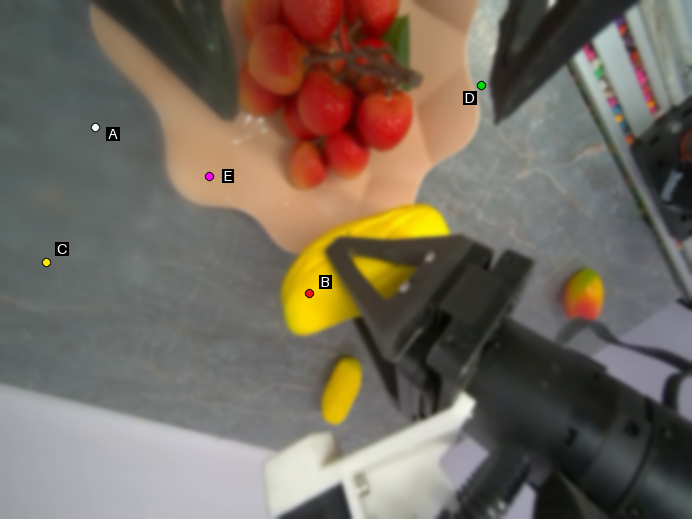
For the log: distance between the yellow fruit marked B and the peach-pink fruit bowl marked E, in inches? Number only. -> 5.5
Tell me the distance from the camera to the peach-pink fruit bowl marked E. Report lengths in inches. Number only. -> 9.7
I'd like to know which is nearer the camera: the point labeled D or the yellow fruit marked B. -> yellow fruit marked B
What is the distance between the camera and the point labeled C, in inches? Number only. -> 13.1
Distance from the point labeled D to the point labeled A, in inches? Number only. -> 13.7
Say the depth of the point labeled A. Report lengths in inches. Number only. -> 10.7
